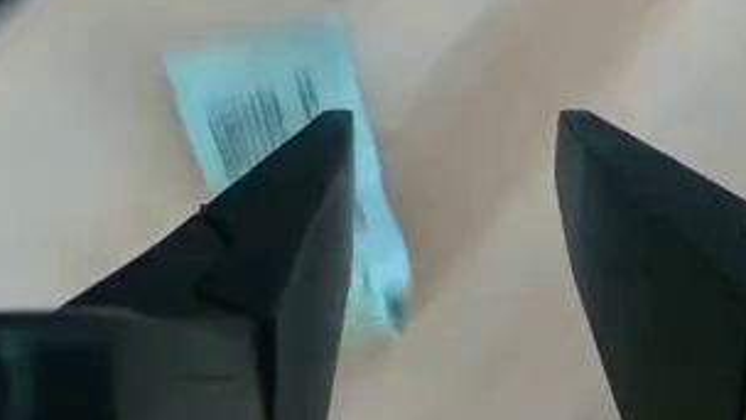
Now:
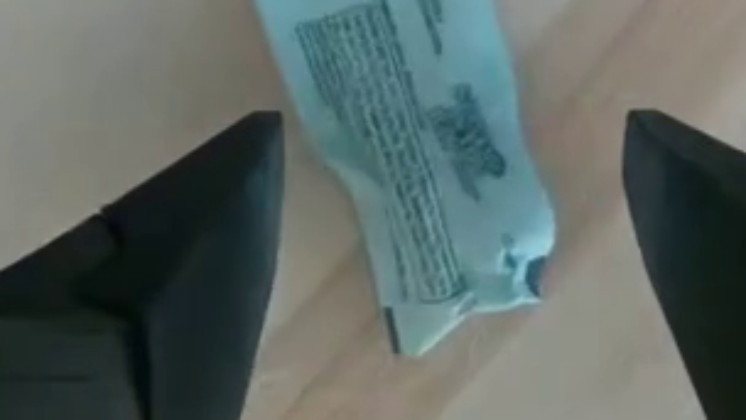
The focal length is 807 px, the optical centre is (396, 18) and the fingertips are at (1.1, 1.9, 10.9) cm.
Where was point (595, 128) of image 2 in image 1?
[443, 192]
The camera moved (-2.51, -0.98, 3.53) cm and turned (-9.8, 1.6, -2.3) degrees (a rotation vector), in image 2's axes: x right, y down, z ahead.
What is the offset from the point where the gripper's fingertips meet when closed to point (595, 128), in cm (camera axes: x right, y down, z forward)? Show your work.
In image 1: (443, 192)
Lens distortion: small
Corrected for the turn = (443, 192) rotated by (9.8, -1.6, 2.3) degrees = (415, 53)
Parallax in x = 415 - 595 = -180 px
Pixels from centre = 415 - 396 = 19 px
Depth = (focal length * move right - pixels from centre * move ahead) / parallax = (807 * (-2.51) - 19 * 3.53) / (-180) = (-2025.57 - 67.07) / (-180) = -2092.64 / (-180) = 11.6 cm
Right of the camera = (x - centre x) * depth / focal length = (595 - 396) * 11.6 / 807 = 2.9 cm
Down from the camera = (y - centre y) * depth / focal length = (128 - 18) * 11.6 / 807 = 1.6 cm
Offset = (right, down, depth) - fingertips = (2.9, 1.6, 11.6) - (1.1, 1.9, 10.9) = (1.8, -0.3, 0.7) cm
Between the fingers? maybe
